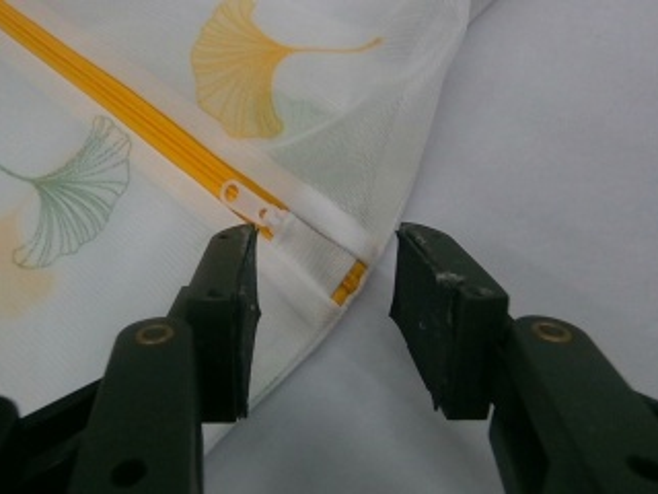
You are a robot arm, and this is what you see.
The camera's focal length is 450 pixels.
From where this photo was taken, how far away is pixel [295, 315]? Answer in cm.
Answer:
12.5 centimetres
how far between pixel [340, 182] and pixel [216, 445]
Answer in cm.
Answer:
8.1 centimetres
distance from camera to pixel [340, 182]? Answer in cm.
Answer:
13.5 centimetres
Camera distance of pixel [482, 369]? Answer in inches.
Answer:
3.0 inches
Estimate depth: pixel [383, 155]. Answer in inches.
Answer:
5.4 inches
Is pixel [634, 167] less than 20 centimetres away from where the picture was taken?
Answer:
yep
